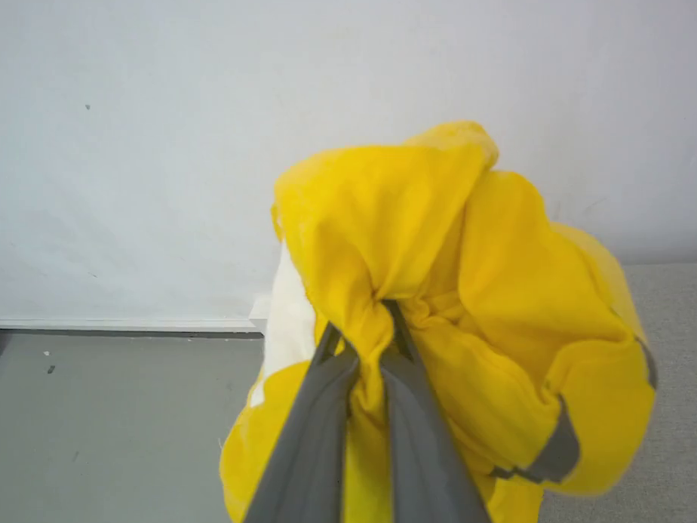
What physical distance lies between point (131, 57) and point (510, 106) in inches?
15.26

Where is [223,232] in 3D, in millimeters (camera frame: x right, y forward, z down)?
(-199, 617, -45)

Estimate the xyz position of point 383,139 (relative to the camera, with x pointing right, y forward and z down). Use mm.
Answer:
(39, 403, -132)

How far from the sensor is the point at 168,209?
60.1 cm

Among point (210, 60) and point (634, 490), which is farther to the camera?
point (210, 60)

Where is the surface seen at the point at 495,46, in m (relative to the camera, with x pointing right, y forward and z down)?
(0.123, 0.298, -0.181)

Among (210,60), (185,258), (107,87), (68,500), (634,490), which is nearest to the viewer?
(634,490)

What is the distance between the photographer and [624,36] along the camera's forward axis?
26.5 centimetres

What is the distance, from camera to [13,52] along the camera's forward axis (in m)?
0.425

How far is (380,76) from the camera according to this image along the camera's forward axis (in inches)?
13.66

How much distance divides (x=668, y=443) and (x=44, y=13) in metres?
0.690

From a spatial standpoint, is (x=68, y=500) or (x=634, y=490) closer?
(x=634, y=490)

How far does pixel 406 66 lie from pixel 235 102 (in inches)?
7.53

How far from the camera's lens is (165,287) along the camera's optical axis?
736 millimetres

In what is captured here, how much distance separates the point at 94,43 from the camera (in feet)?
1.287

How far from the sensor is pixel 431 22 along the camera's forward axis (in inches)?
11.72

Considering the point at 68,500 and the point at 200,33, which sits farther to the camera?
the point at 68,500

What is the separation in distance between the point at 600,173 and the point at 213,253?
581 mm

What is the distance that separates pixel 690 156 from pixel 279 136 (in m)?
0.426

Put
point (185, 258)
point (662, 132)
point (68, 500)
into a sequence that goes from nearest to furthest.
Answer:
point (662, 132)
point (185, 258)
point (68, 500)

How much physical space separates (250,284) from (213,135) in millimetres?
316

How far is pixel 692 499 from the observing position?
0.240 metres

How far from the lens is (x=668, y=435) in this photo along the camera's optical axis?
0.270 meters
